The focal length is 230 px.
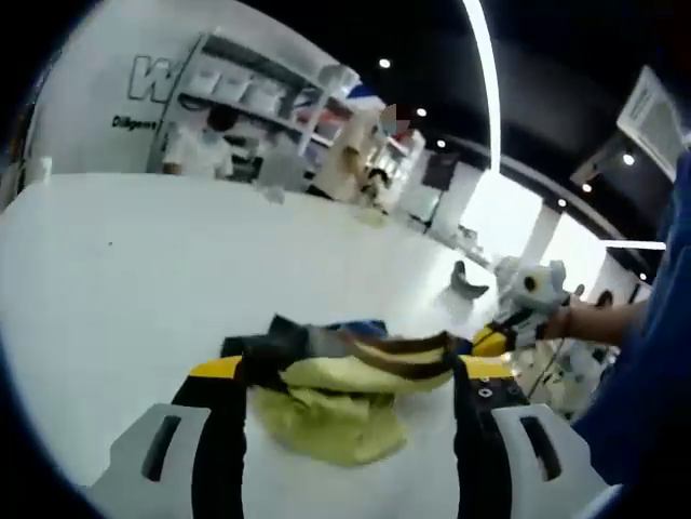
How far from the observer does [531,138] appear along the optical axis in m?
2.601

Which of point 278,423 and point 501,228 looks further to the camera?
point 501,228

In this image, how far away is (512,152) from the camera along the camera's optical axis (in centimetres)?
351.3

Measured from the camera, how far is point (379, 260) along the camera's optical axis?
730mm

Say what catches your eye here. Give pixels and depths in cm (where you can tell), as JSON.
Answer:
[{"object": "white tabletop", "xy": [130, 280]}, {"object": "garment", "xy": [346, 404], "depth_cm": 18.6}]

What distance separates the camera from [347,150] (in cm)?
139.4

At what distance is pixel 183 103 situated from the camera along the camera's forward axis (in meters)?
1.443

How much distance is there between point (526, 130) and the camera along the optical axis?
97.54 inches

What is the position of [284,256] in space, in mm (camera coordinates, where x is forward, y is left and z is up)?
(483, 144, 7)

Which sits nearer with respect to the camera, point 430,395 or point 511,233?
point 430,395

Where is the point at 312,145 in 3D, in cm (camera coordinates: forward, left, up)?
(288.5, 53.5, 159.0)

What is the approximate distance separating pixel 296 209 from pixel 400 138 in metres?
4.290

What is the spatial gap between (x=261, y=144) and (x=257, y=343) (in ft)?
8.219

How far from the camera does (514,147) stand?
3.279 meters

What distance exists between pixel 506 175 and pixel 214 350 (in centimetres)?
571.5

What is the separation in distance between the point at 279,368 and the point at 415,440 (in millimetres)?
169

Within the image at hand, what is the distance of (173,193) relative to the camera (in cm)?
53.8
